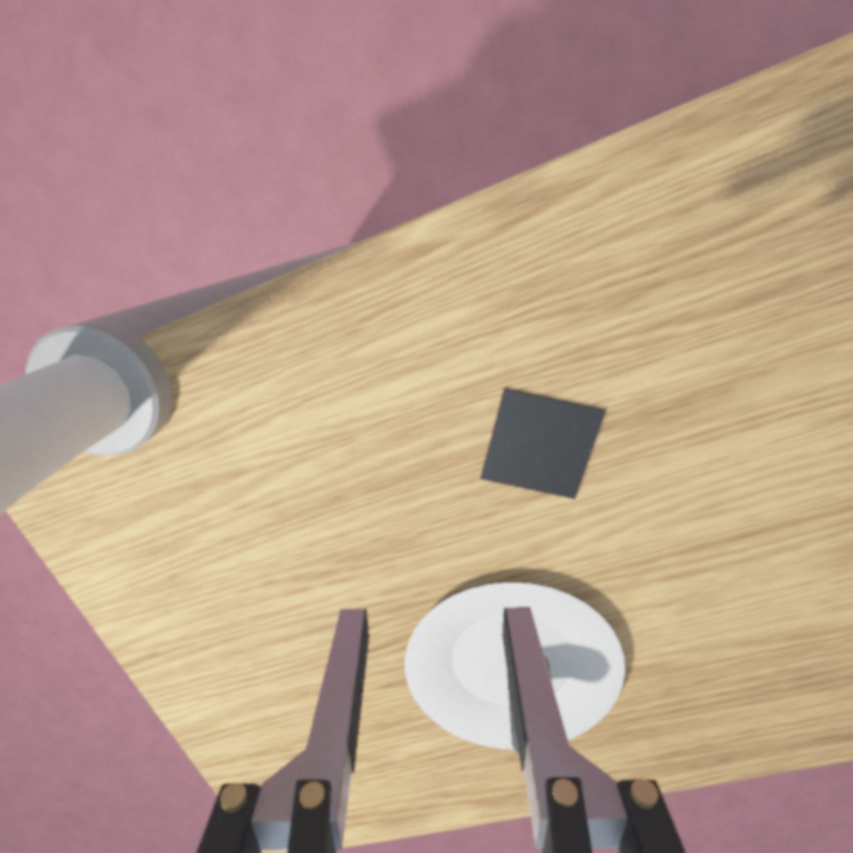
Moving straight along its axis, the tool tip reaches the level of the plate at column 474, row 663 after 185 mm.
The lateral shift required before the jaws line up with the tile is 74 mm to the right.
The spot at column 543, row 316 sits 232 mm from the gripper's fingertips.
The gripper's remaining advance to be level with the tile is 207 mm.
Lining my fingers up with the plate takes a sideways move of 36 mm to the right.
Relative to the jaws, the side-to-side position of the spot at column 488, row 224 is 33 mm to the right.
